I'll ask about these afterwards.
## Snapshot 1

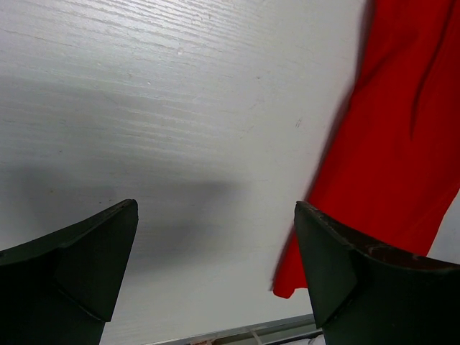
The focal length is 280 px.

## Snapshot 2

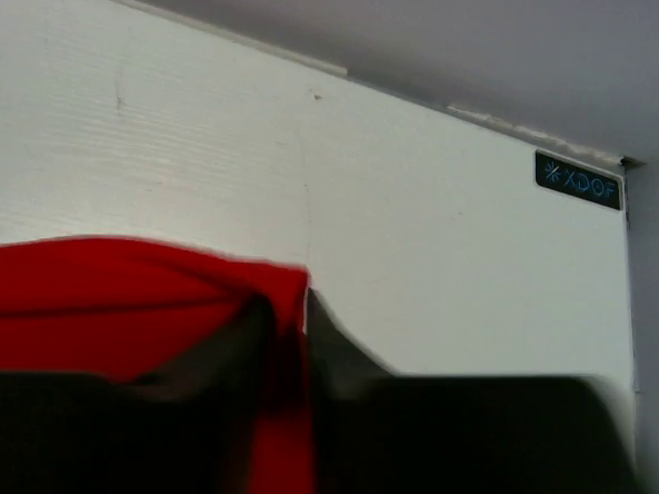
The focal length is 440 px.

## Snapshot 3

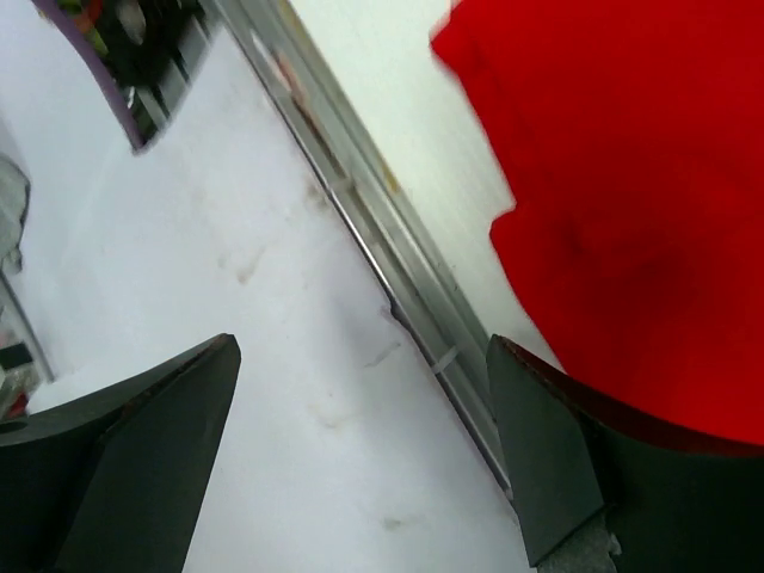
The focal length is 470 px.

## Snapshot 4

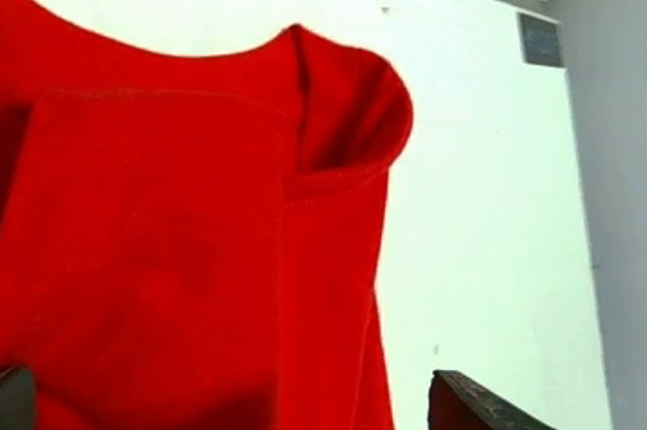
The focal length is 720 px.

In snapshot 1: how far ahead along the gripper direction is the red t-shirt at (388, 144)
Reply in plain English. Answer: 0.092 m along the approach axis.
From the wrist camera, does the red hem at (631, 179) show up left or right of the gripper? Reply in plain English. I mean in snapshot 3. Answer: I'd say right.
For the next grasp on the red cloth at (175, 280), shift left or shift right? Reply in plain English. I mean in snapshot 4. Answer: Left, as far as I can tell.
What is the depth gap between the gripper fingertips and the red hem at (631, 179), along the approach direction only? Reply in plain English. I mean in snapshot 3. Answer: Around 0.037 m forward.
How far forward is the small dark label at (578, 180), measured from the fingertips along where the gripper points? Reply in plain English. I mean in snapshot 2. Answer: 0.225 m more.
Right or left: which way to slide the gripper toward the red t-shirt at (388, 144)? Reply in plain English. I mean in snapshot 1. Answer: From what I can see, right.
